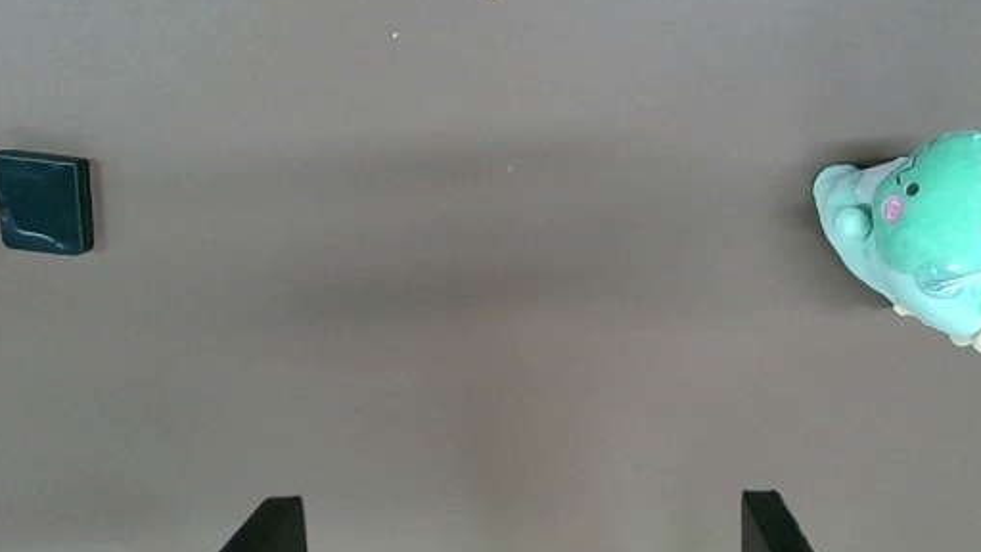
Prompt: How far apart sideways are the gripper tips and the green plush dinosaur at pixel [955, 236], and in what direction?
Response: right: 23.0 cm

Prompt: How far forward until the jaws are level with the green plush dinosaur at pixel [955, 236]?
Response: 25.8 cm

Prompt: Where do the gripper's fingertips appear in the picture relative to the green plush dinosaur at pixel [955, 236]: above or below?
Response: below

